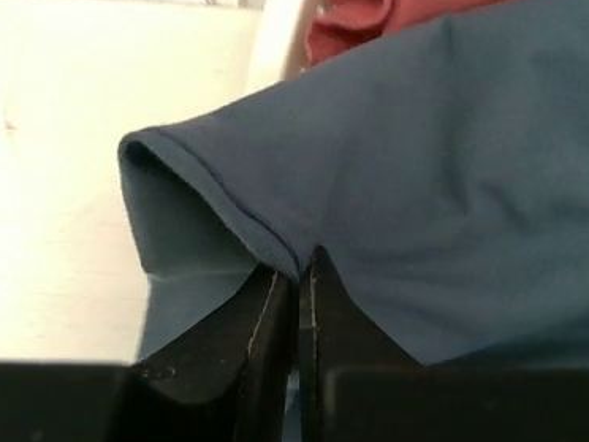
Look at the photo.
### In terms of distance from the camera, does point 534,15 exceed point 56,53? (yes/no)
no

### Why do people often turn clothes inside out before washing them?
It helps protect the outer surface from fading and wear.

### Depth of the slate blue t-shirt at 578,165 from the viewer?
19.3 cm

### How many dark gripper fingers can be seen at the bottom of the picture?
Two

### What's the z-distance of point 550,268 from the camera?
20.2 cm

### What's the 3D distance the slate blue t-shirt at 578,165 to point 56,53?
23.9 cm

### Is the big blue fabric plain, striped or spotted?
Plain

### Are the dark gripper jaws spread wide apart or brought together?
Brought together

